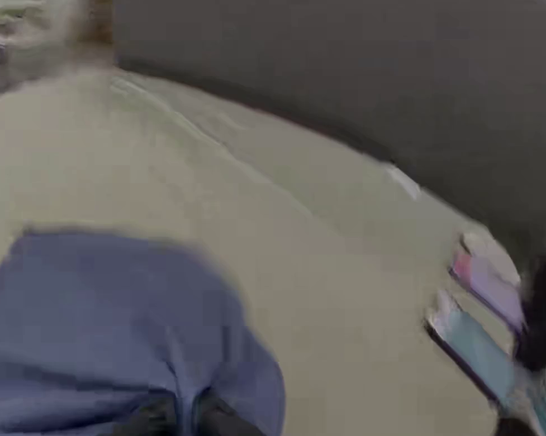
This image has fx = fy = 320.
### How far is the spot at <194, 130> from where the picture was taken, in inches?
23.5 inches.

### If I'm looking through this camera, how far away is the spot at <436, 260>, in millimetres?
454 millimetres.

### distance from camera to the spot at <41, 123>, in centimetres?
55.6 centimetres.

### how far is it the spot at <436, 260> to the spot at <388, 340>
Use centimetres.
18.7 centimetres.

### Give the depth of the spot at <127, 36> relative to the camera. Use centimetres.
84.8 centimetres.

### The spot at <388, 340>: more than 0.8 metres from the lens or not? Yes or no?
No.

